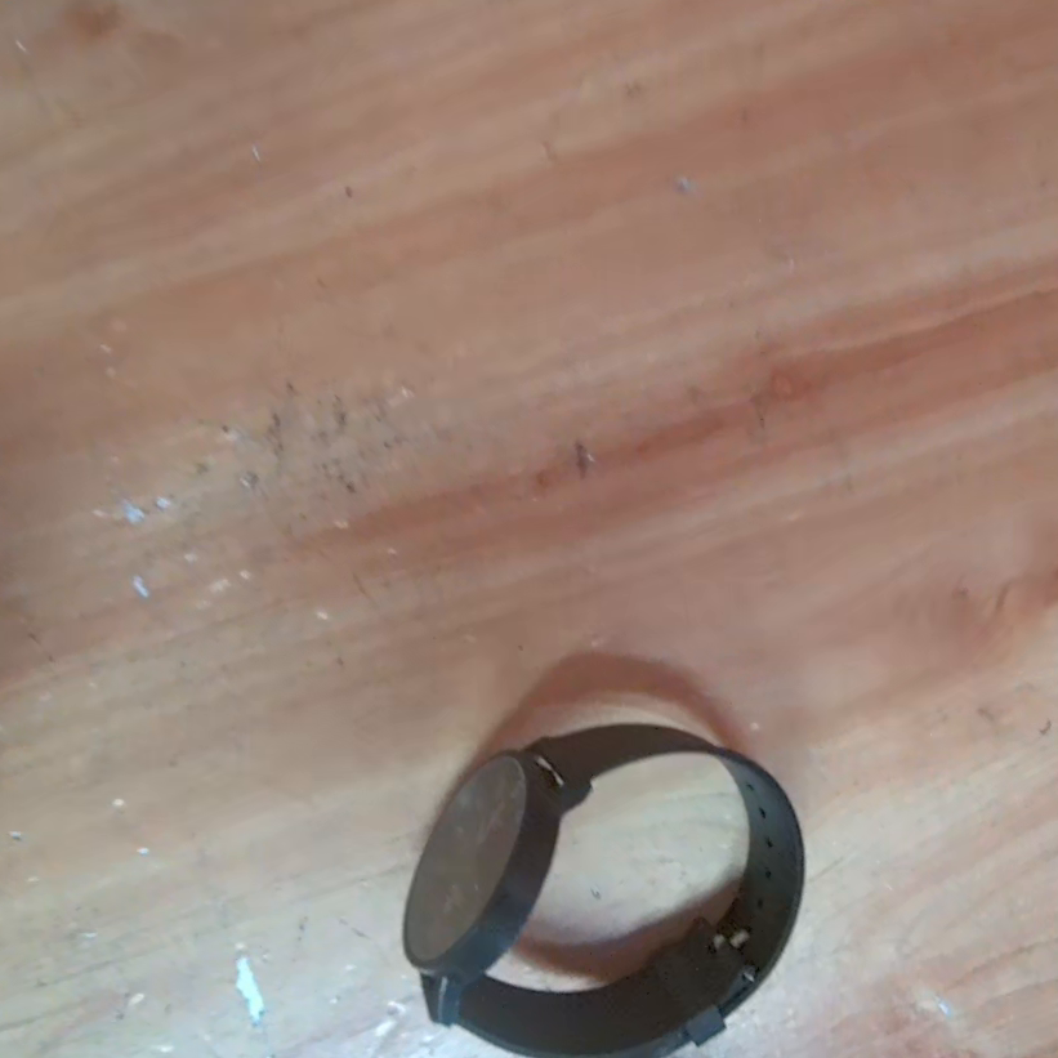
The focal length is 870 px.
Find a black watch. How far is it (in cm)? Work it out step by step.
Position in the image: (623, 1023)
Opposite edges: (434, 826), (773, 960)
Span in the image = √((773 - 434)² + (960 - 826)²) = 365 px
Actual span ≈ 7.1 cm
Distance = focal length × actual span / span in the image = 870 × 7.1 / 365 = 16.9 cm
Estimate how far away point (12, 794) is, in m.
0.18
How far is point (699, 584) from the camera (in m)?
0.18
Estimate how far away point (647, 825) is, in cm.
18.5
